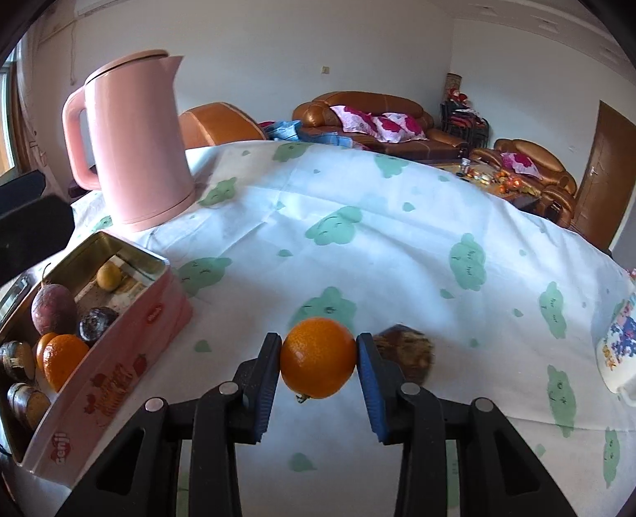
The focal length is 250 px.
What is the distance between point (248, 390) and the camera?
7.4 centimetres

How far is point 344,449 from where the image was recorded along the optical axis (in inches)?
4.24

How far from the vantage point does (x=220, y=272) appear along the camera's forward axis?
21.1cm

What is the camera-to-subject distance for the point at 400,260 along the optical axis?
0.23m

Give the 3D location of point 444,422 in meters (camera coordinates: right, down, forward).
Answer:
(0.040, 0.050, 0.059)

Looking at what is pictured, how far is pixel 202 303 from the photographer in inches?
7.27

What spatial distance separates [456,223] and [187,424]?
281 mm

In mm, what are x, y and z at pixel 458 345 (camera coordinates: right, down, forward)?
(103, 62, 158)

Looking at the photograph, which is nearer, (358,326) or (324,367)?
(324,367)

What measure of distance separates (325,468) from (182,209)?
0.33 m

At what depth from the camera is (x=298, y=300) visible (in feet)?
0.63

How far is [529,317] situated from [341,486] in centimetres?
22.2

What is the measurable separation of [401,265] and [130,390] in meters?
0.24

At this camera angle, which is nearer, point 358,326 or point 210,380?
point 210,380

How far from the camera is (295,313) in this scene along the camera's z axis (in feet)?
0.60

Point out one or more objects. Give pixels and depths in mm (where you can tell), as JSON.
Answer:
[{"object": "dark brown fruit", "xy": [408, 356], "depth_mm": 129}, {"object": "white patterned mug", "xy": [621, 353]}, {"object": "pink kettle", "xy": [137, 144], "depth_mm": 217}, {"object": "pink tin box", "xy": [119, 341], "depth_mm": 112}, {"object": "cloud-print tablecloth", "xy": [355, 238], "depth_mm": 251}, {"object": "orange", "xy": [317, 357], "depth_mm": 100}]

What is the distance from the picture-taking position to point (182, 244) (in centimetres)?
24.0

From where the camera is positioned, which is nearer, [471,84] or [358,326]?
[358,326]
